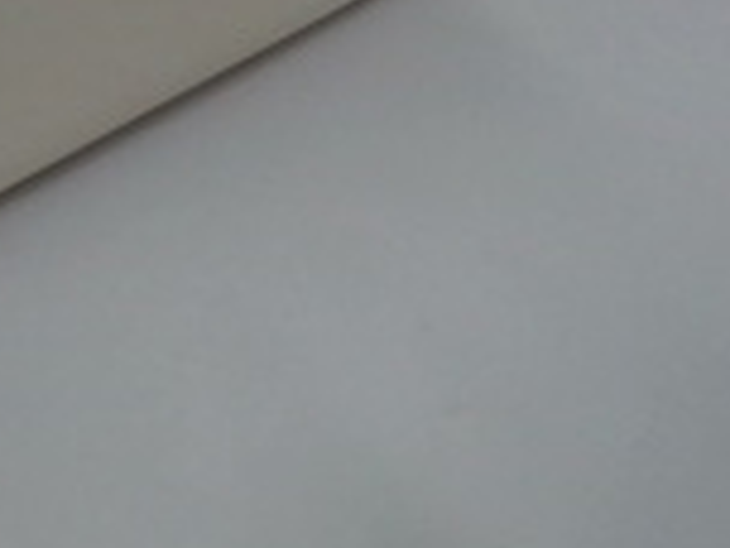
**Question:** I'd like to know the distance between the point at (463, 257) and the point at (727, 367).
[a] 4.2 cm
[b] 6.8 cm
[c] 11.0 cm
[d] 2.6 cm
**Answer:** [b]

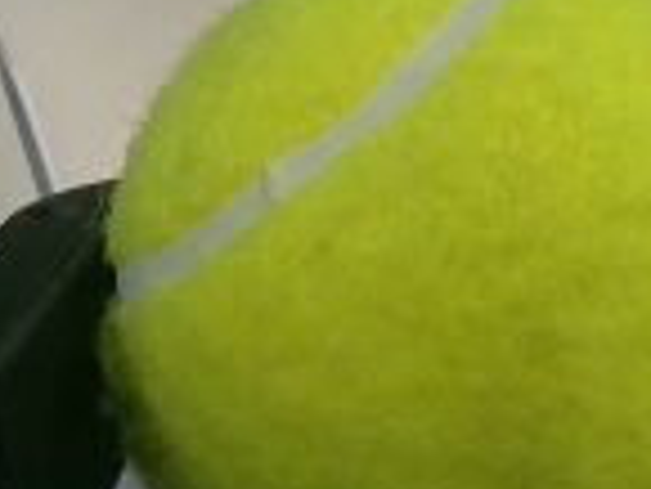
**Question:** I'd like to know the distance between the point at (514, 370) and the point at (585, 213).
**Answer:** 1.2 cm

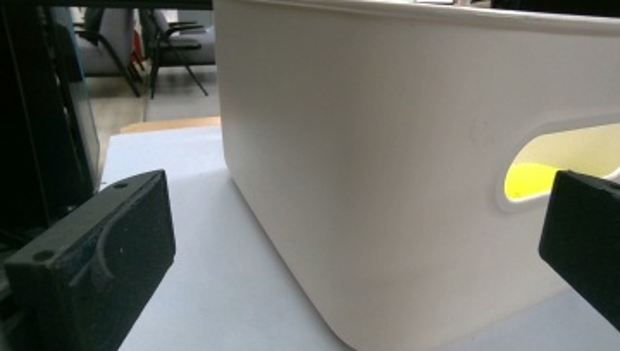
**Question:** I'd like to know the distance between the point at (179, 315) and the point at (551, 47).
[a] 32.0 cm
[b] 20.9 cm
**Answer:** [b]

